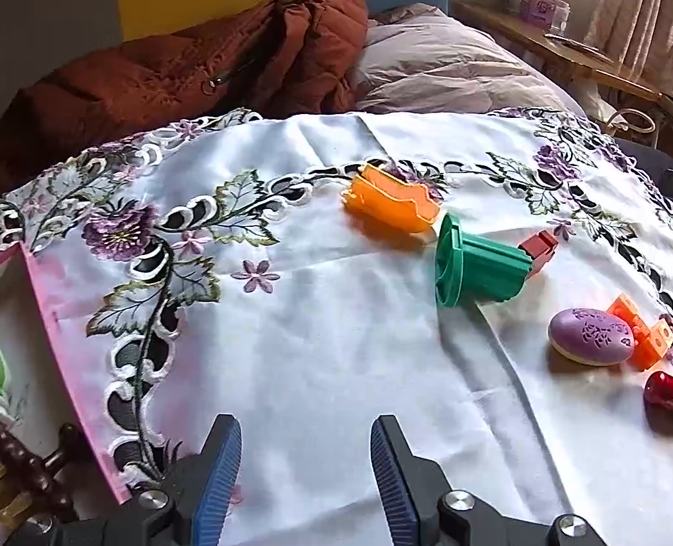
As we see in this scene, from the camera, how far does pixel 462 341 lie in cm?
23.0

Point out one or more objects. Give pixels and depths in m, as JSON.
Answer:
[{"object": "teal cup", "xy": [477, 263], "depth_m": 0.237}, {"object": "orange mould", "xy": [391, 199], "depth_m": 0.275}, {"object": "small red block", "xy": [537, 246], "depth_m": 0.255}, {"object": "rust jacket", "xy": [185, 71], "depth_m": 0.538}, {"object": "pink tray", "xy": [27, 330], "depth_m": 0.203}]

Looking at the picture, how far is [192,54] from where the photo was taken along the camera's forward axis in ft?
1.853

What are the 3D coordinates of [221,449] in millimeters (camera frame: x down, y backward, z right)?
(46, -93, -30)

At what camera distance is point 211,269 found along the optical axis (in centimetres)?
23.7

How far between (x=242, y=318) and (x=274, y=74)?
1.505 ft

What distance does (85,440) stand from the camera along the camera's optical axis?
15.0 cm

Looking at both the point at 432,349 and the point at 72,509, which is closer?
the point at 72,509

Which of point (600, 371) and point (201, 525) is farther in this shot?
point (600, 371)

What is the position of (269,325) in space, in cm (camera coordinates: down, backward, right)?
(3.0, -22.1, -3.8)

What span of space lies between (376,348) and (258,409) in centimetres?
7.5

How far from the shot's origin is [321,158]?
0.340 metres

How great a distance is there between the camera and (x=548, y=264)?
0.943ft

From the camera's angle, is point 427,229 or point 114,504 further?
point 427,229

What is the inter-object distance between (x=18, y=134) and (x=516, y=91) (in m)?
0.839

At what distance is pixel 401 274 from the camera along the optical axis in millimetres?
260

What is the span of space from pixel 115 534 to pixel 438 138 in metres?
0.411

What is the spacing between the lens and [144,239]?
0.265 m
